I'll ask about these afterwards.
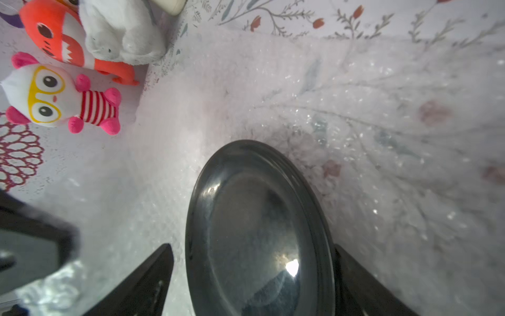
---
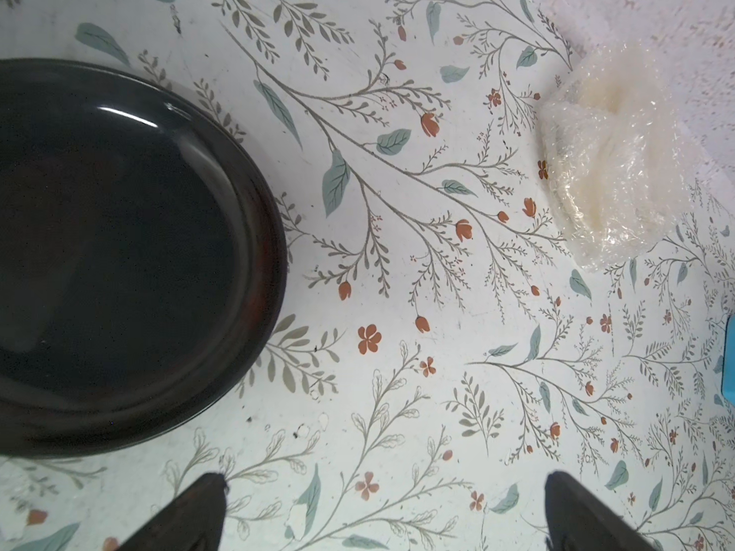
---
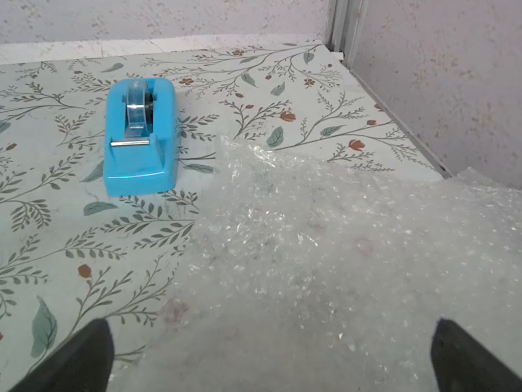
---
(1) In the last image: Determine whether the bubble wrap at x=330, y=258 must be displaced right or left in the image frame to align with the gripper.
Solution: left
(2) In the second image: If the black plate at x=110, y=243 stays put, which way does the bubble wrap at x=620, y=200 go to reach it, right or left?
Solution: left
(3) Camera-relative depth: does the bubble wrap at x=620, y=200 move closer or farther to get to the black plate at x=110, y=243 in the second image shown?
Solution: closer
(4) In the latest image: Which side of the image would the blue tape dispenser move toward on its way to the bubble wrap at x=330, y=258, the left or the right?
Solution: right
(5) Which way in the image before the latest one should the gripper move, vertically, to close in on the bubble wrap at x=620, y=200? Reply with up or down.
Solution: up
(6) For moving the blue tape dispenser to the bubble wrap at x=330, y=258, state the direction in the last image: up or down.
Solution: down
